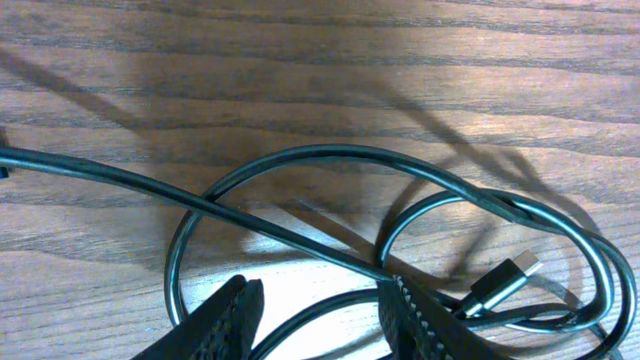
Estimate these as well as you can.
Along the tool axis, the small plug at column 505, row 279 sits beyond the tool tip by 2.0 cm.
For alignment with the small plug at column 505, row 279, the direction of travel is right.
